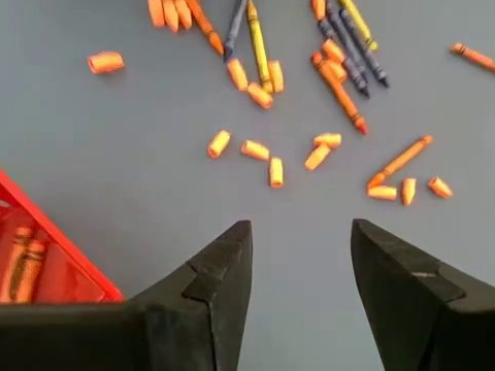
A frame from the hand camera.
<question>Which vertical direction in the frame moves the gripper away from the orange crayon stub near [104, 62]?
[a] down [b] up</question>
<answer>a</answer>
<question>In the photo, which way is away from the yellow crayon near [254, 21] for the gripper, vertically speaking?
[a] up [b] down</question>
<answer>b</answer>
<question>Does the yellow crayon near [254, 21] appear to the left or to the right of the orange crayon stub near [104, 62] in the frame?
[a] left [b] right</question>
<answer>b</answer>
